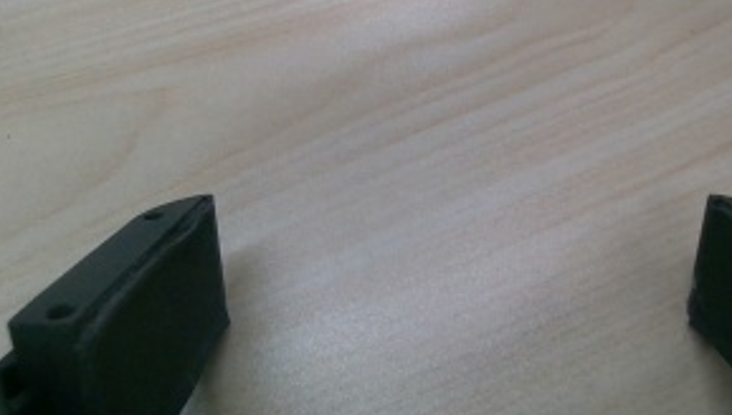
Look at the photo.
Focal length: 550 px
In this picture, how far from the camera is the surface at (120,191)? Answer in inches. The depth of the surface at (120,191) is 4.5 in.
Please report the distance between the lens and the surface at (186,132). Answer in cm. The camera is separated from the surface at (186,132) by 12.1 cm.
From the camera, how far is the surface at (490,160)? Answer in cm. The camera sees the surface at (490,160) at a depth of 11.3 cm.
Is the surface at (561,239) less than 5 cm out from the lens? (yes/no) no
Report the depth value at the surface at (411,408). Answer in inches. The surface at (411,408) appears at a camera distance of 3.7 in.
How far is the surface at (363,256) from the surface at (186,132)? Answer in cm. From the surface at (363,256) to the surface at (186,132) it is 4.8 cm.
